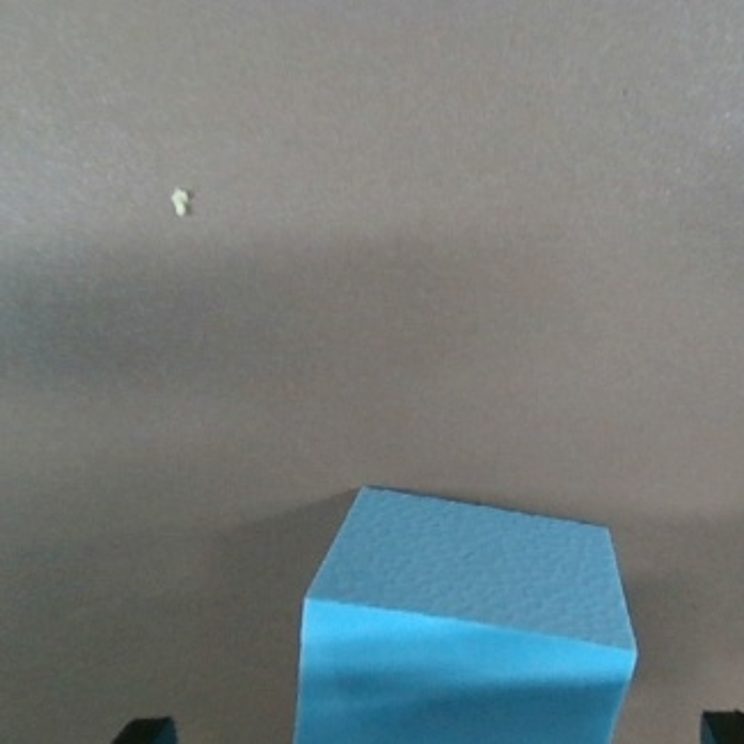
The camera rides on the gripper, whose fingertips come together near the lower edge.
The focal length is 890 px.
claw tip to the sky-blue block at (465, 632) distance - 2.5 centimetres
